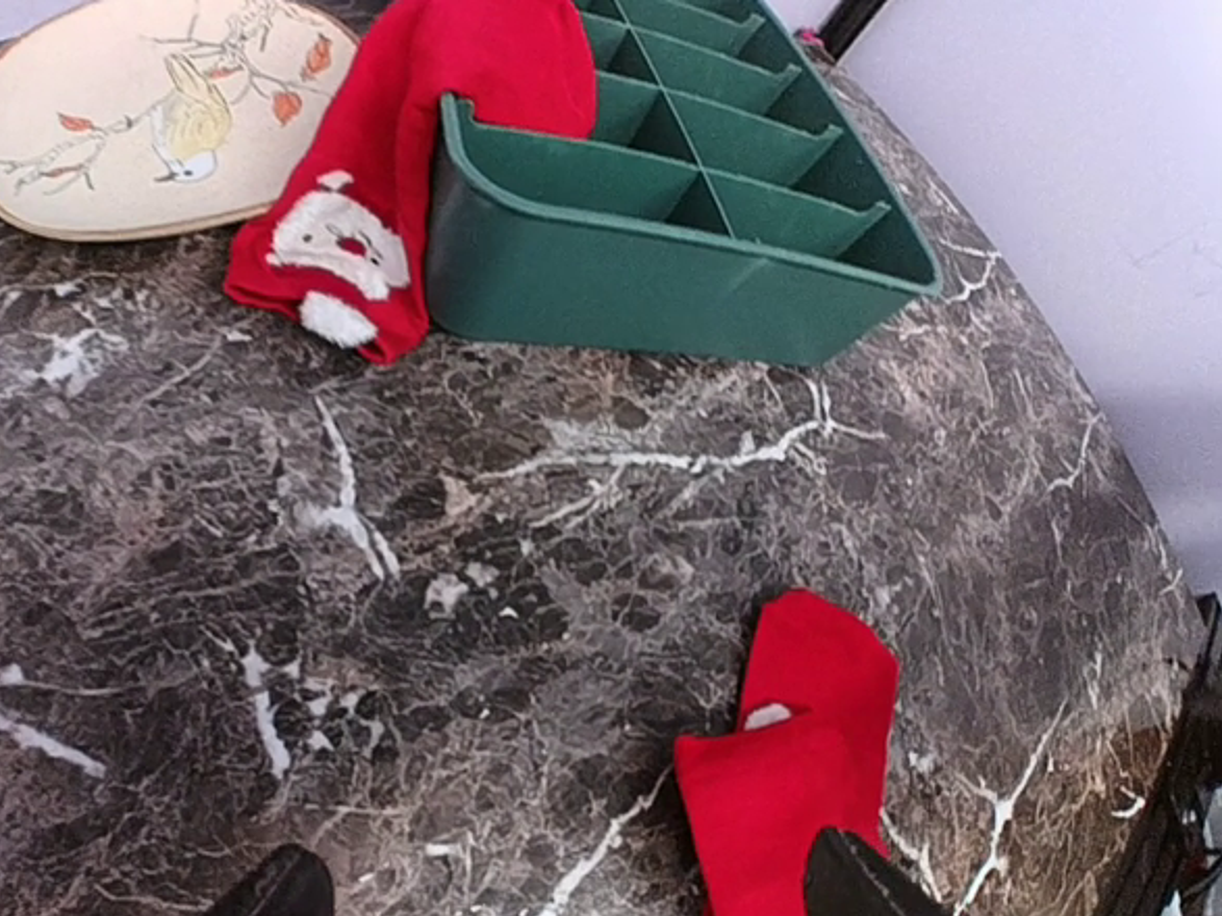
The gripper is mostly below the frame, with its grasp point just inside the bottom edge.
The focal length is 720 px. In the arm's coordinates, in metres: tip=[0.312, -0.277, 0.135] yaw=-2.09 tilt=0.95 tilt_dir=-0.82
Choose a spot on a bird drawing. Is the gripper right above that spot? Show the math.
Bird drawing: pixel (198, 125)
Where the gripper would land: (407, 856)
Offset right in the image ≈ -0.126 m
Offset up in the image ≈ 0.275 m
Image right, in the arm's axes = (cos(yaw), sin(yaw)) = (cos(-2.09), sin(-2.09)) = (-0.496, -0.868)
Image up, in the arm's axes = (-sin(yaw), cos(yaw)) = (0.868, -0.496)
Move = offset right × image right + offset up × image up = -0.126 × (-0.496, -0.868) + 0.275 × (0.868, -0.496) = (0.301, -0.027) m
Target = tip + move = (0.312, -0.277) + (0.301, -0.027) = (0.613, -0.304) m
Length of the move = √(0.301² + (-0.027)²) = 0.302 m
Lined up (within 0.02 m)? 0.302 ≥ 0.02, so no
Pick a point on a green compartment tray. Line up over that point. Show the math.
Green compartment tray: pixel (675, 273)
Where the gripper would land: (407, 856)
Offset right in the image ≈ 0.069 m
Offset up in the image ≈ 0.189 m
Image right, in the arm's axes = (cos(yaw), sin(yaw)) = (cos(-2.09), sin(-2.09)) = (-0.496, -0.868)
Image up, in the arm's axes = (-sin(yaw), cos(yaw)) = (0.868, -0.496)
Move = offset right × image right + offset up × image up = 0.069 × (-0.496, -0.868) + 0.189 × (0.868, -0.496) = (0.130, -0.154) m
Target = tip + move = (0.312, -0.277) + (0.130, -0.154) = (0.442, -0.431) m
Length of the move = √(0.130² + (-0.154)²) = 0.202 m
Lined up already (within 0.02 m)? 0.202 ≥ 0.02, so no
